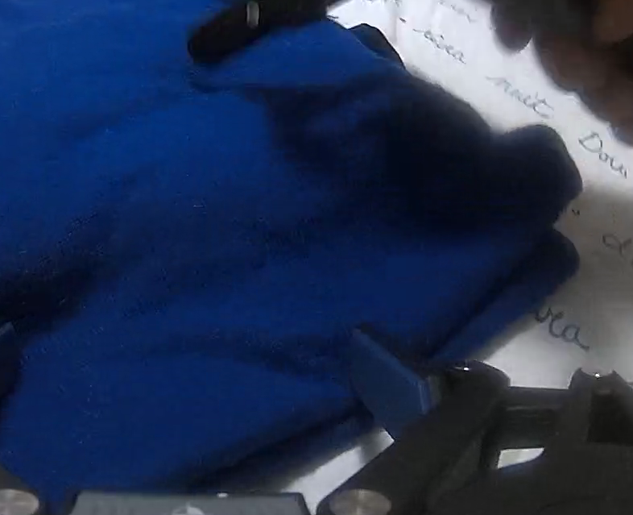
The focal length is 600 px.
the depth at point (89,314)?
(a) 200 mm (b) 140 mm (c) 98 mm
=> (b) 140 mm
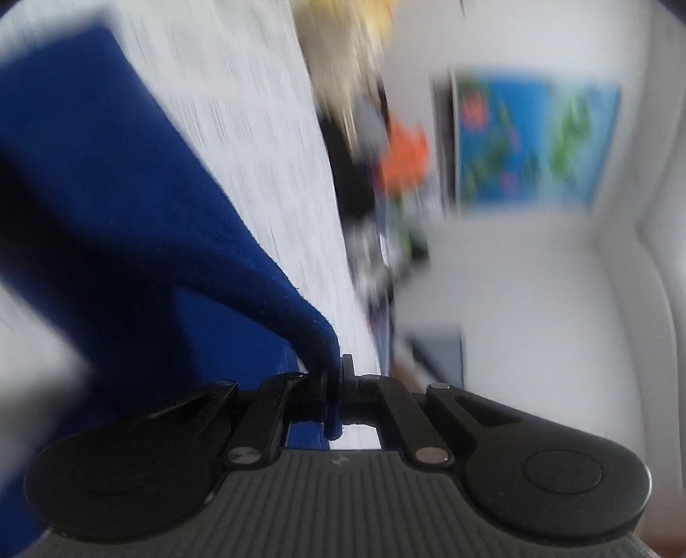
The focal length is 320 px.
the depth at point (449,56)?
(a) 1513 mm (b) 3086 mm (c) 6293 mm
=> (a) 1513 mm
